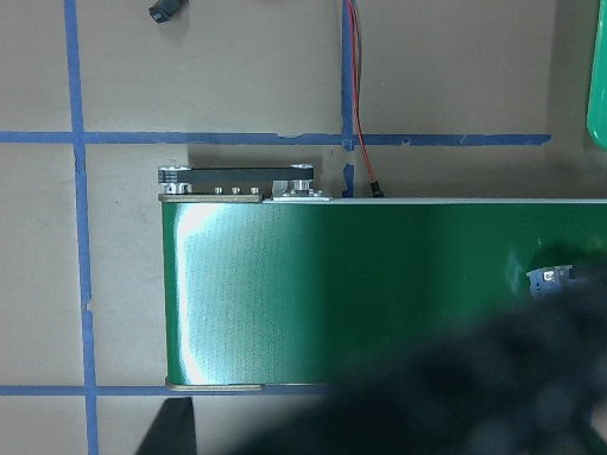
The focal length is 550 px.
the point at (255, 425) distance from viewpoint: 0.540 m.
which nearer the point at (491, 240) or the point at (250, 428): The point at (491, 240).
more distant: the point at (459, 245) or the point at (114, 361): The point at (114, 361).
the point at (453, 63) range from camera: 0.482 m.
dist the point at (491, 240) to the point at (250, 428): 0.291 m.
lens-to-point at (574, 77) distance: 0.485 m.
the point at (453, 63) distance from the point at (255, 425): 0.386 m.
true distance the point at (114, 361) to the point at (459, 245): 0.334 m.
